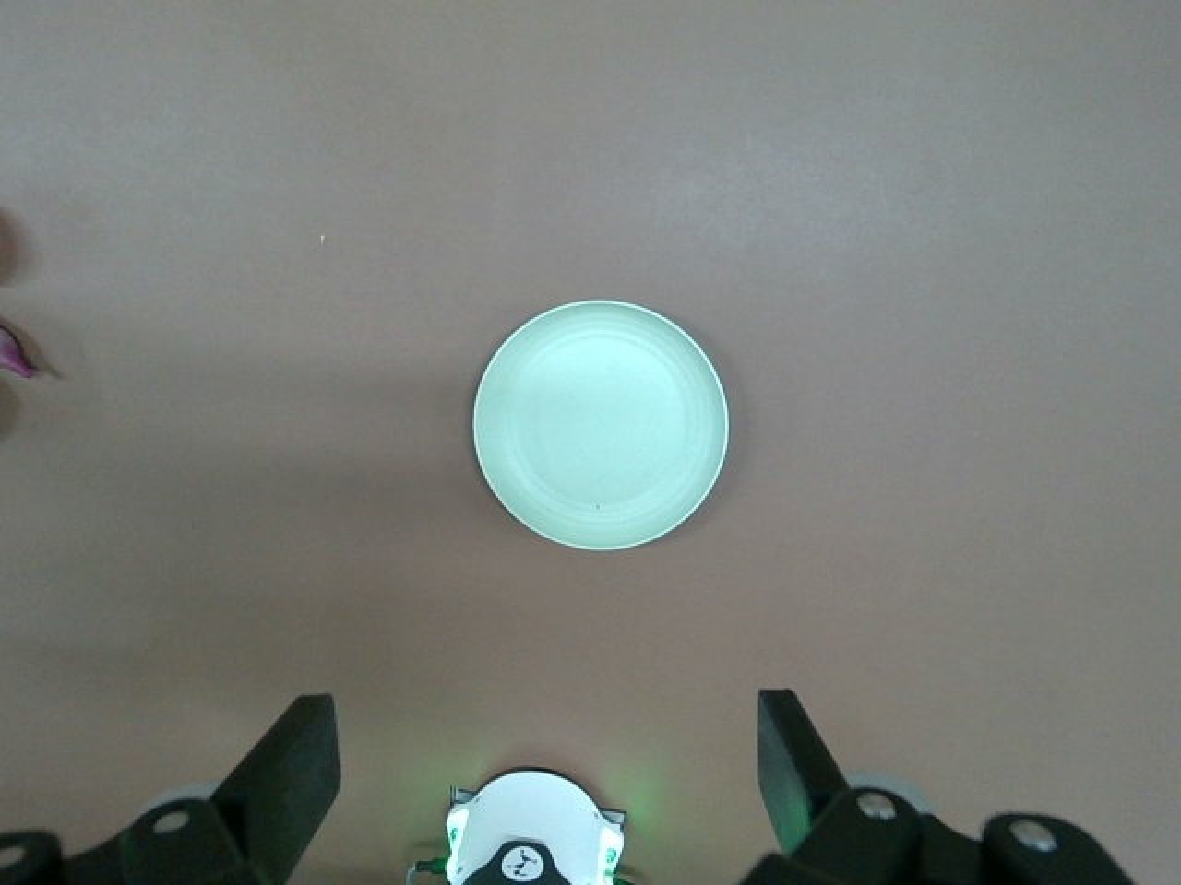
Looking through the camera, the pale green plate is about 25.5 inches away.
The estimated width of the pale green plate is 8.8 inches.
